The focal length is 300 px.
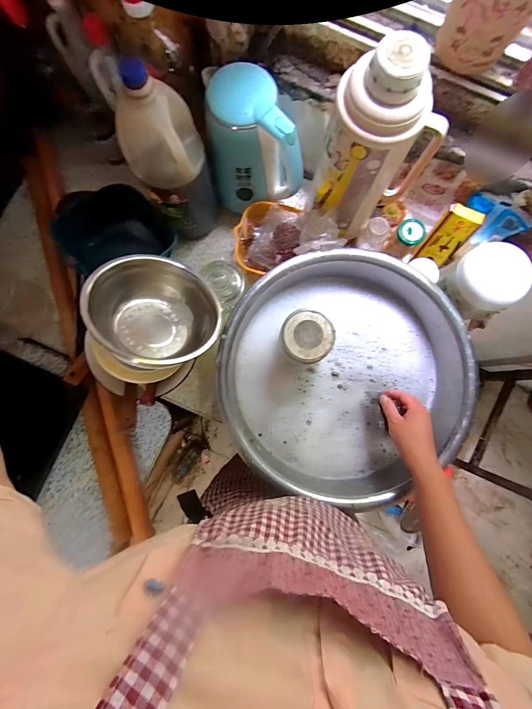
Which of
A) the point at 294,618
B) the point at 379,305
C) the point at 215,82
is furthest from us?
the point at 379,305

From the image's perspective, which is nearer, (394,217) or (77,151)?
(394,217)

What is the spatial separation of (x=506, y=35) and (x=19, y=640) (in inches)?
29.75

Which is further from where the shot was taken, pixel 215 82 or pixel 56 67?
pixel 56 67

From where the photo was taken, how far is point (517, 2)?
1.140 ft

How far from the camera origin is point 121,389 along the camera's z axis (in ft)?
1.724

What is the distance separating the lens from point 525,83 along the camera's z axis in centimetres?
41.5

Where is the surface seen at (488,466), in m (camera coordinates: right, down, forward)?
(1.020, 0.515, 1.379)

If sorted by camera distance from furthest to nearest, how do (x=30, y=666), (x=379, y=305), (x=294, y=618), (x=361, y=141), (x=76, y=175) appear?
1. (x=76, y=175)
2. (x=379, y=305)
3. (x=361, y=141)
4. (x=294, y=618)
5. (x=30, y=666)

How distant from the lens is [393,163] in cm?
42.9

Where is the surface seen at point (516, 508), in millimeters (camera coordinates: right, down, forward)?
(1155, 712, 1389)

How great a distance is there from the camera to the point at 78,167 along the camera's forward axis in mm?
685

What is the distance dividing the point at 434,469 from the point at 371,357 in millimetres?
215

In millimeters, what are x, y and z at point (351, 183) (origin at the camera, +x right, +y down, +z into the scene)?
(128, -256, 451)

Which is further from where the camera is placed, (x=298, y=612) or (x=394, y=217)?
(x=394, y=217)

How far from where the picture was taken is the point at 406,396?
483 millimetres

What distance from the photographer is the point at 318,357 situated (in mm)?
418

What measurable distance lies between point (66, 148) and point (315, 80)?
553 mm

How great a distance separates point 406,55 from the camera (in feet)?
1.058

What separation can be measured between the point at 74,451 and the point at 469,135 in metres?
0.894

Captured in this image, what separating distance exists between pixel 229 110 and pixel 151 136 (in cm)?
12.3

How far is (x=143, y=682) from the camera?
0.159 meters

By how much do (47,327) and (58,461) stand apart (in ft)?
0.885
